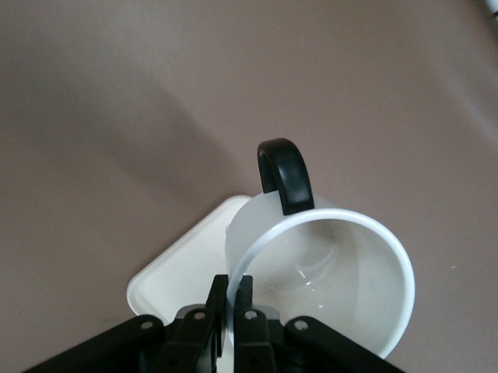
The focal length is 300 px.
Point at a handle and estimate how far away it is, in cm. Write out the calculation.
Location: (285, 176)
Edges: (276, 138), (292, 214)
Size in pixels = sqrt((292 - 276)^2 + (214 - 138)^2) = 78 px
Real size ≈ 4.0 cm
Depth = focal length * real size / size in pixels = 300 * 4.0 / 78 = 15.4 cm
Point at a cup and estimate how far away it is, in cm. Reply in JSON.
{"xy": [342, 271], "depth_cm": 20.8}
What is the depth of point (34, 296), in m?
0.394
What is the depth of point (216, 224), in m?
0.403
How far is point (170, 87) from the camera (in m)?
0.382
